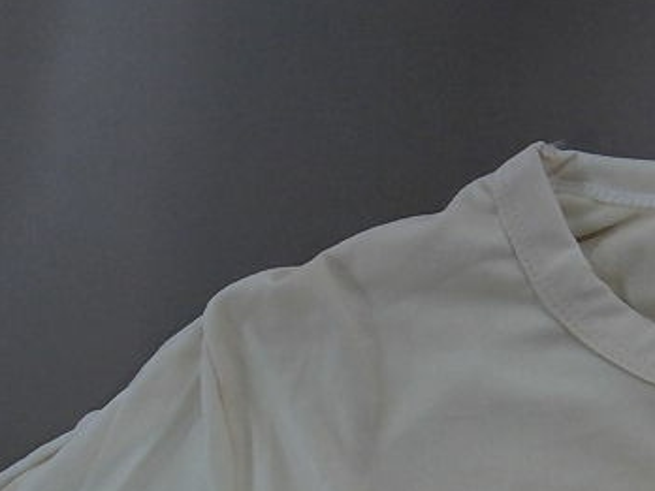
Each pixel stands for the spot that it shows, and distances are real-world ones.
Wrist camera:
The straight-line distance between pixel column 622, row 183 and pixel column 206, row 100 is 16 cm.
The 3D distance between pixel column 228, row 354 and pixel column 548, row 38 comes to 16 cm.
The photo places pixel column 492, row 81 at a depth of 31 cm.
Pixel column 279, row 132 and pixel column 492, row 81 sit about 8 cm from each other.
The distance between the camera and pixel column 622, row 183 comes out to 28 cm.
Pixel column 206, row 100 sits 35 cm from the camera.
